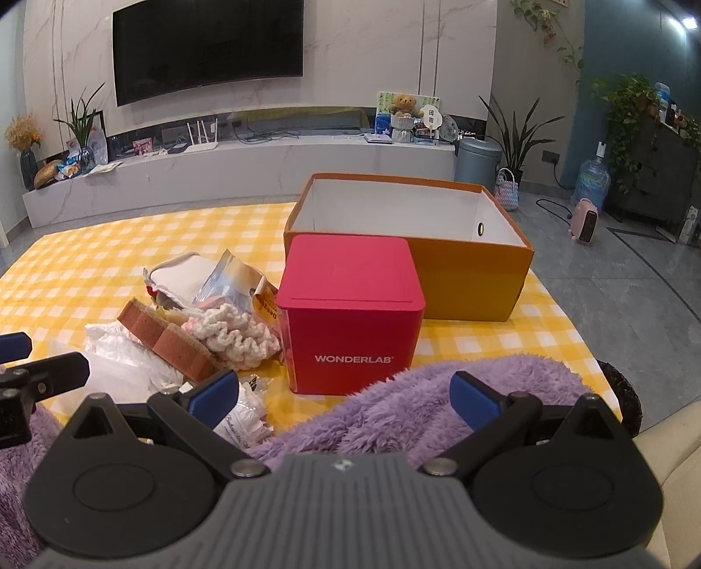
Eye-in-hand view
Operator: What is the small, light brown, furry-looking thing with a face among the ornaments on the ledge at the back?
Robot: It is a teddy bear.
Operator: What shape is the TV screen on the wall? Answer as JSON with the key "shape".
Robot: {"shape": "rectangle"}
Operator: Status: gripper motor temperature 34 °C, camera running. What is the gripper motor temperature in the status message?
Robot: 34 °C
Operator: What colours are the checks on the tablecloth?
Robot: The checks on the tablecloth are yellow and white.
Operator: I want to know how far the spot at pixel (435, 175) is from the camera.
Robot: Approx. 5.7 feet.
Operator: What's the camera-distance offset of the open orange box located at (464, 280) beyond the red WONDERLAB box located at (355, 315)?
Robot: Approx. 0.4 feet.
